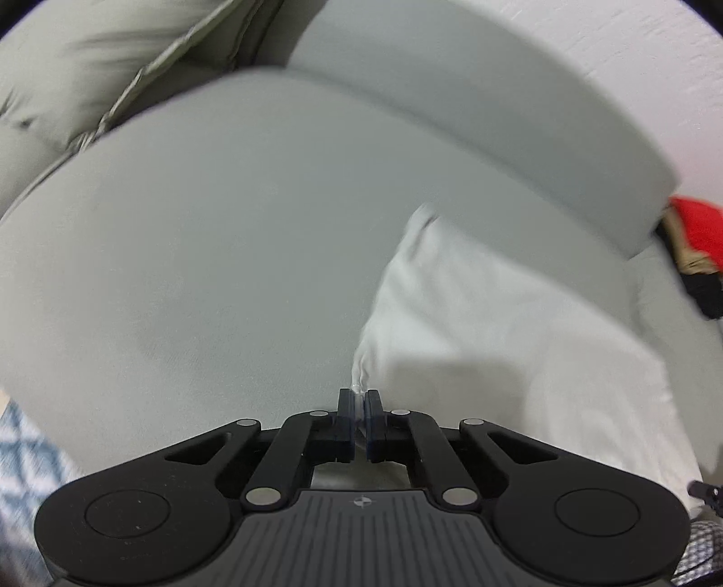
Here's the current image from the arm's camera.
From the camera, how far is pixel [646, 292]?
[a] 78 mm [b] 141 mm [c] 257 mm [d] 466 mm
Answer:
[d]
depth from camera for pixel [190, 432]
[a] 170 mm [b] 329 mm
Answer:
[a]
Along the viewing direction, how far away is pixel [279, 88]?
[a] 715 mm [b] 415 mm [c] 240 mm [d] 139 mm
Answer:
[b]
